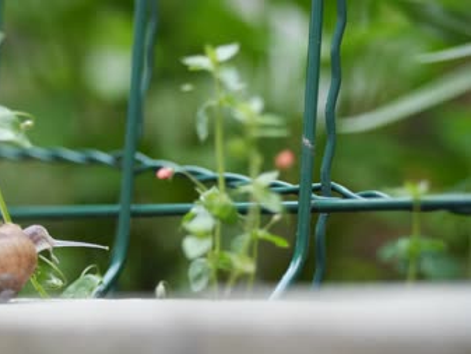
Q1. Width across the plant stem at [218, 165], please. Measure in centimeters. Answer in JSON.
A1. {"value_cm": 0.2}

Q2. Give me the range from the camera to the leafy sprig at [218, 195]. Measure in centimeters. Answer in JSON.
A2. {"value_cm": 57.6}

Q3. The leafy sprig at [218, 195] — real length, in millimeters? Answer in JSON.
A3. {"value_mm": 93}

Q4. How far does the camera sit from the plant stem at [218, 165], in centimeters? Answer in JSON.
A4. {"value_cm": 58.5}

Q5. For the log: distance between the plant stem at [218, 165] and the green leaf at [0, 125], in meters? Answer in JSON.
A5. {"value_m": 0.087}

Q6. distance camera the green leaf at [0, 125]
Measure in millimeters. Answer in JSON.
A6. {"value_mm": 600}

